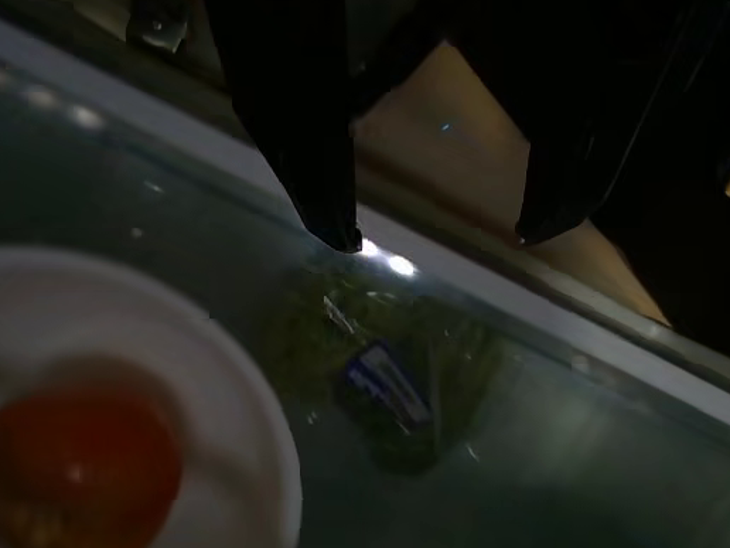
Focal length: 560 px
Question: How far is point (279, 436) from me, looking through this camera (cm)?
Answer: About 20.6 centimetres.

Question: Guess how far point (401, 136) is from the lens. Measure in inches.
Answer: About 20.0 inches.

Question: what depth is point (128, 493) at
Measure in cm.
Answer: About 20.2 centimetres.

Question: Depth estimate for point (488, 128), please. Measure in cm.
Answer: About 50.4 centimetres.

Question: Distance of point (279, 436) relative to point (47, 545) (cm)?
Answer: About 8.8 centimetres.

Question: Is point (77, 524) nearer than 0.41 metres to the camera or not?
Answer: Yes.

